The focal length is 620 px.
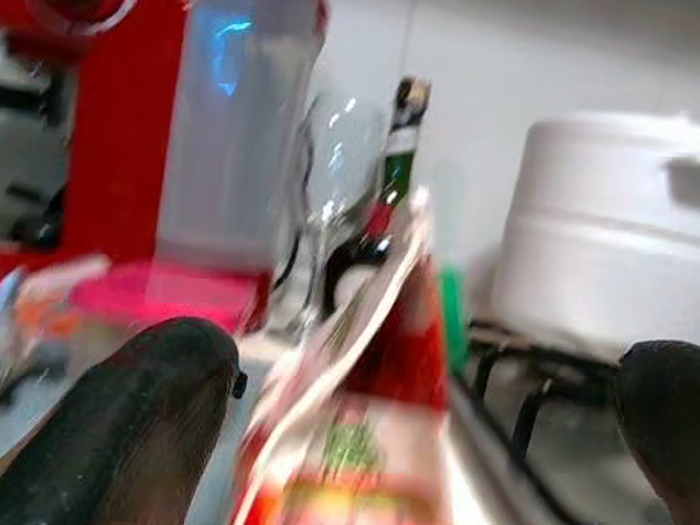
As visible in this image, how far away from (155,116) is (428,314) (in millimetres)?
332

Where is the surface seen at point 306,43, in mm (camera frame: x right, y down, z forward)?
(-33, -170, 489)

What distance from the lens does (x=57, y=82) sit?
447mm

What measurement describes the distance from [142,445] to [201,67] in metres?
0.392

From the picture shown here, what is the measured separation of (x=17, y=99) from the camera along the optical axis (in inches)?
18.51

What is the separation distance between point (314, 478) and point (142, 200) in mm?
323

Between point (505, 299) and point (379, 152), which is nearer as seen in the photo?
point (505, 299)

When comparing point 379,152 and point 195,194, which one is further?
point 379,152

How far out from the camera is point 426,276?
0.140m

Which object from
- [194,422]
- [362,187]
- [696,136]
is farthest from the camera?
[362,187]

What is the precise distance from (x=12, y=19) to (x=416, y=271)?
388mm

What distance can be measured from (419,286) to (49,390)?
0.215m

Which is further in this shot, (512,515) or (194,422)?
(512,515)

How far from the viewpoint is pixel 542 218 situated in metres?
0.434

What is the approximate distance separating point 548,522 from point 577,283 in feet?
0.726

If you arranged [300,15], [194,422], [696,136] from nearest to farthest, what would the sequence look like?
[194,422]
[696,136]
[300,15]

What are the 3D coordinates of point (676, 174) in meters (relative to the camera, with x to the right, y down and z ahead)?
(0.211, -0.057, 0.388)

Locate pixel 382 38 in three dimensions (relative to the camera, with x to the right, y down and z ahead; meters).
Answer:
(0.034, -0.225, 0.629)

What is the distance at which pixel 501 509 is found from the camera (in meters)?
0.233

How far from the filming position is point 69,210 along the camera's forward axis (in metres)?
0.420

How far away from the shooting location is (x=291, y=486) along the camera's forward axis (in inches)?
5.42

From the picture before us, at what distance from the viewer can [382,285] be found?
0.144m

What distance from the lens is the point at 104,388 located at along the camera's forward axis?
0.070 m
